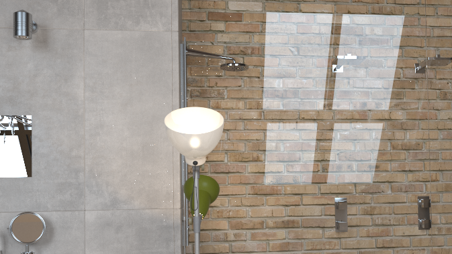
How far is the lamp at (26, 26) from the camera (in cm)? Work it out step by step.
Edge pixels: (24, 10), (24, 39)
Physical span ~ 17.6 cm
Span in pixels = 39 - 10 = 29 px
Focal length ~ 600 px
Depth = focal length * physical span / span in pixels = 600 * 17.6 / 29 = 364.1 cm
